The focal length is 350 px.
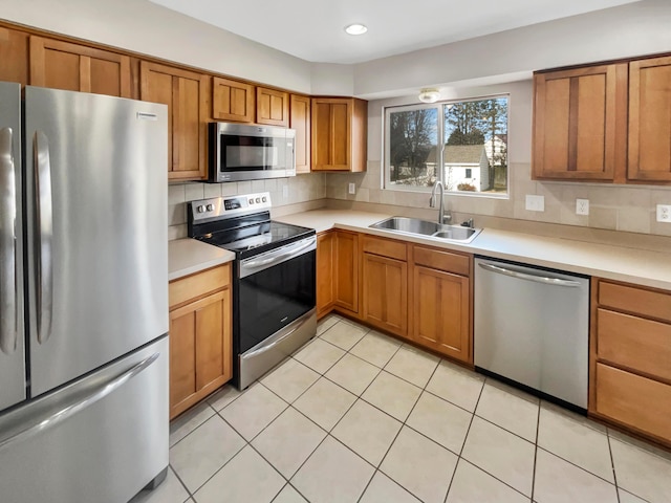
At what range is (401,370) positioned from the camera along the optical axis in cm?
248

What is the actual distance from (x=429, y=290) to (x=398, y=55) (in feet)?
6.19

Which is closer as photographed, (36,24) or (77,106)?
(77,106)

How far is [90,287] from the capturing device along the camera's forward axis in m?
1.21

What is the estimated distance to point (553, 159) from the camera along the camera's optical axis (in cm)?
224

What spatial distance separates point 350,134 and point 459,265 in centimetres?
162

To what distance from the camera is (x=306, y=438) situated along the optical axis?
73.1 inches

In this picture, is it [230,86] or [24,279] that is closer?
[24,279]

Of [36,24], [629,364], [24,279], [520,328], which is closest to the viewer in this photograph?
[24,279]

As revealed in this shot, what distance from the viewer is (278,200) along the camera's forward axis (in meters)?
3.30

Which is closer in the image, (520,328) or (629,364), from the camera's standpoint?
(629,364)

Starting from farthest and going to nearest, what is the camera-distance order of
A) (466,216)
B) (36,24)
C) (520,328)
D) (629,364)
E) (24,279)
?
1. (466,216)
2. (520,328)
3. (629,364)
4. (36,24)
5. (24,279)

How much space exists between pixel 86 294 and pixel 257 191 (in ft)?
6.49

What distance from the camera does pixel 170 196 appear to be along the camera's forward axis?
7.86 feet

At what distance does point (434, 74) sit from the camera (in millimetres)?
2654

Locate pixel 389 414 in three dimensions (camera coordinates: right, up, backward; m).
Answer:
(0.31, -0.94, -2.04)

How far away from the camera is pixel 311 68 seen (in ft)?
10.0

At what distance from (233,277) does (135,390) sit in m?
0.85

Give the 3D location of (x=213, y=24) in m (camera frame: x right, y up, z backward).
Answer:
(-0.76, 1.42, -2.20)

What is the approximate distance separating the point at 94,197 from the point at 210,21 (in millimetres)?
1561

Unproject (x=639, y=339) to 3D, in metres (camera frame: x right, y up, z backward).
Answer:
(1.52, -0.44, -1.77)

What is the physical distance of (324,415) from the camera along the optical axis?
2025 mm

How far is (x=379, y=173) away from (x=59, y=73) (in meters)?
2.55
